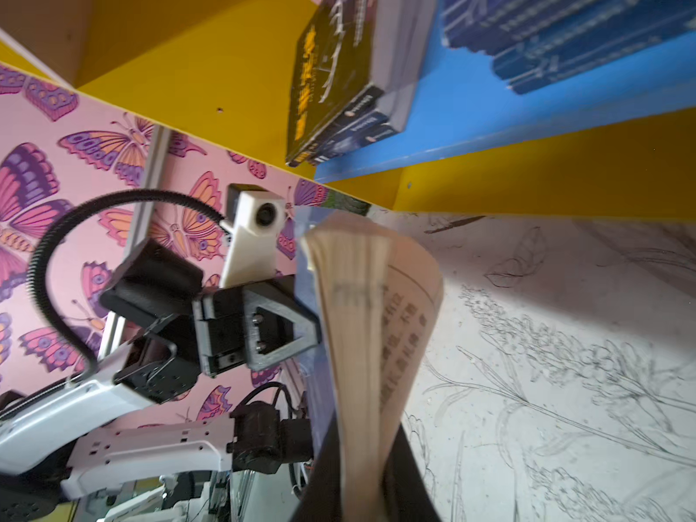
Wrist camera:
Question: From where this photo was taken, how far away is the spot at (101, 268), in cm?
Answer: ~64.9 cm

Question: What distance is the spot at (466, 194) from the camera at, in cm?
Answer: ~32.3 cm

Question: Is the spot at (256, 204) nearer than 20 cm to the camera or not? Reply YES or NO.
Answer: NO

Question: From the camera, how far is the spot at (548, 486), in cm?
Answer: ~20.8 cm

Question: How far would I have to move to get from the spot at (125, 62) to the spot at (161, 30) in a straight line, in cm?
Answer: ~4.8 cm

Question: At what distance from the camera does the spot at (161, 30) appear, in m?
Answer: ~0.306 m

